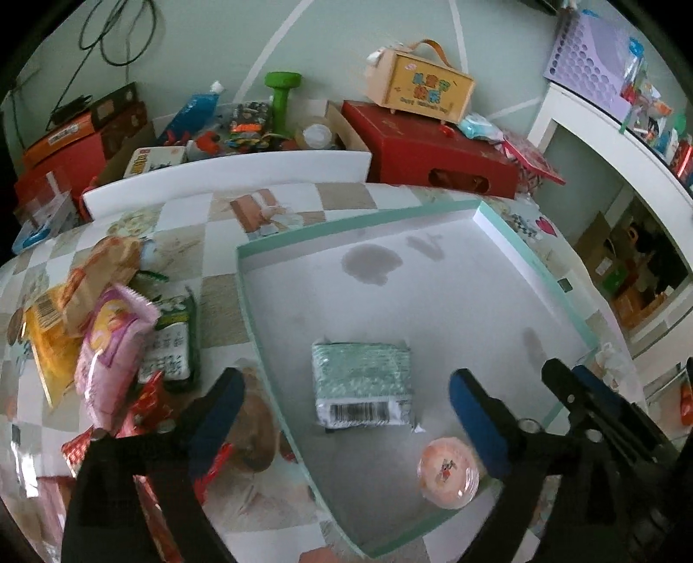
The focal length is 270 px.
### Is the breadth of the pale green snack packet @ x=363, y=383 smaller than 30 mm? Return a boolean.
false

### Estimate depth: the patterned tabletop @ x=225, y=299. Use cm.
20.1 cm

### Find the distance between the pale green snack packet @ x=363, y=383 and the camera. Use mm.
148 mm

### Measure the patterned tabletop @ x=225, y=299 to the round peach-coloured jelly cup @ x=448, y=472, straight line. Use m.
0.202 m

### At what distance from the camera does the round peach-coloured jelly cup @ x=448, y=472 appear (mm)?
122 mm

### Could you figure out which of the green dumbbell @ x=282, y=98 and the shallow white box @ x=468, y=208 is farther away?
the green dumbbell

